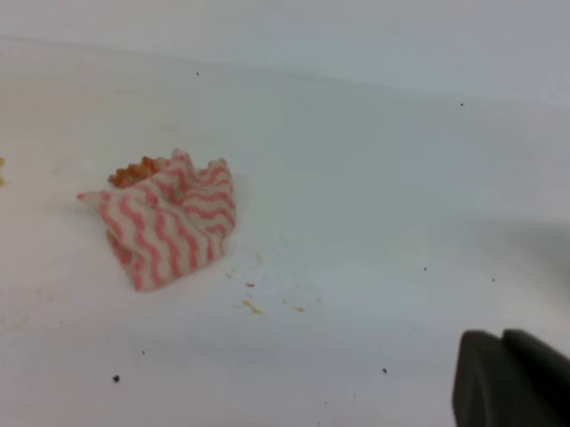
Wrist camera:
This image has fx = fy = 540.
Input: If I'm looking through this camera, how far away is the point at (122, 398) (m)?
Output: 0.271 metres
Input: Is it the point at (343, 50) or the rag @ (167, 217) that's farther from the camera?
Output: The point at (343, 50)
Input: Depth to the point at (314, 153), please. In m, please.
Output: 0.467 metres
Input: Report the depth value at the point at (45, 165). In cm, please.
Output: 39.1 centimetres
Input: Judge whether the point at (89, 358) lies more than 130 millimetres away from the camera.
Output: Yep
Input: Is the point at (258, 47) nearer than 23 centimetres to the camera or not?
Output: Nope
